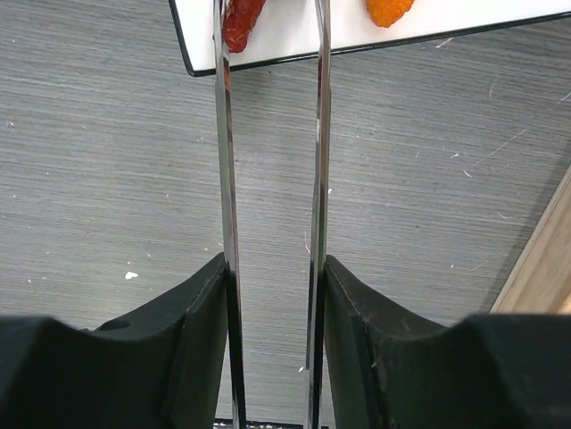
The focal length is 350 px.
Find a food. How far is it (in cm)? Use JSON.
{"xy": [246, 17], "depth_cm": 16.9}
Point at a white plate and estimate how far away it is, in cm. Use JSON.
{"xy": [284, 35], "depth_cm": 17.9}
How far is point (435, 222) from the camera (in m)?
0.261
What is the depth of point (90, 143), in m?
0.224
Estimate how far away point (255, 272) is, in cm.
28.0
